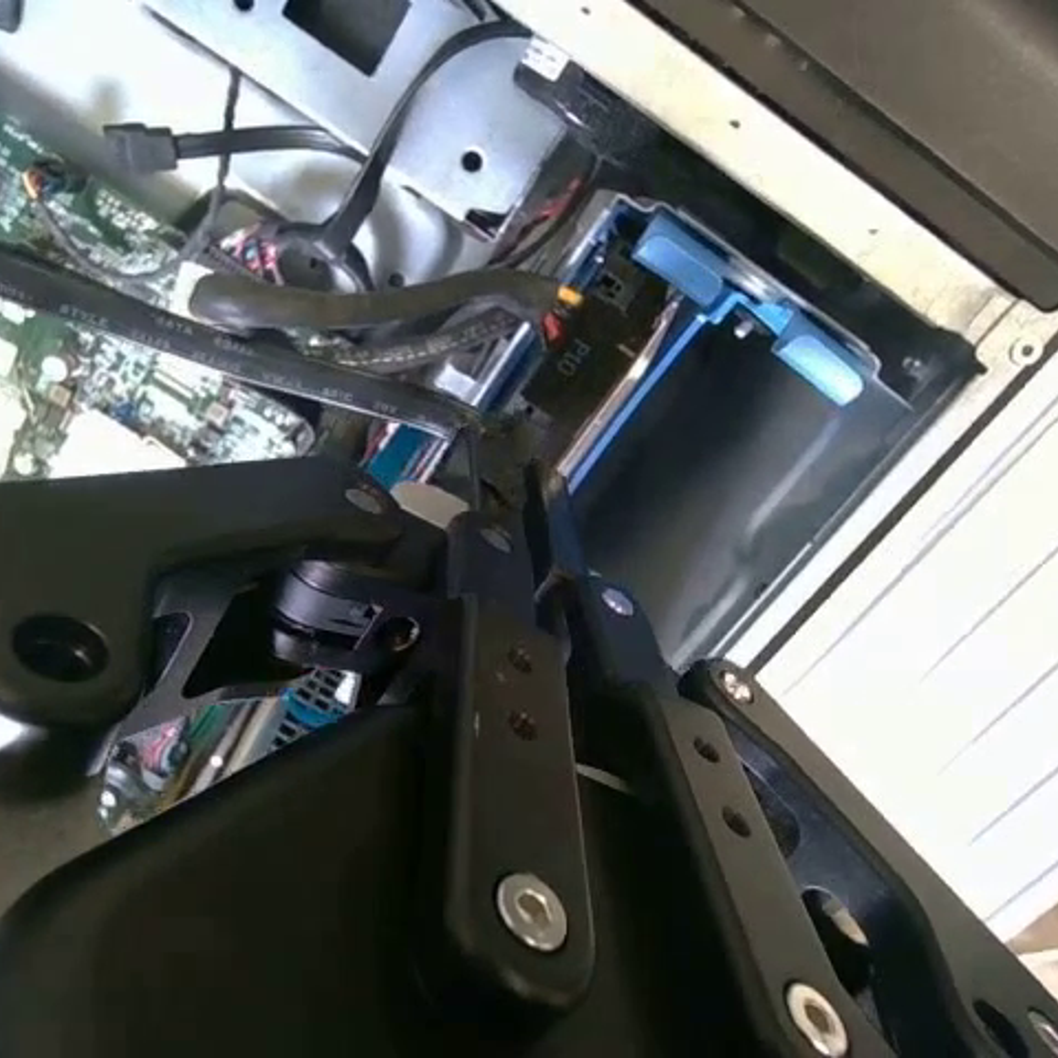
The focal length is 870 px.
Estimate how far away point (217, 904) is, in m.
0.061
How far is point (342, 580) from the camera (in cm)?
10.2
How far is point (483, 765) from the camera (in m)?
0.076
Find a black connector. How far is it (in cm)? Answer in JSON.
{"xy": [142, 148], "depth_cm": 25.1}
